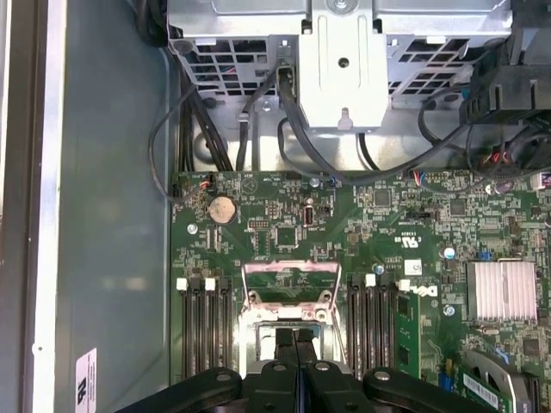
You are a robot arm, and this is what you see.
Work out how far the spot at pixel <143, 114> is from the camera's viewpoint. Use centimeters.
21.5 cm
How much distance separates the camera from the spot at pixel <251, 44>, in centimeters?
20.0 cm
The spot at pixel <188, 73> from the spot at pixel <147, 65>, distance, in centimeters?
2.7 cm
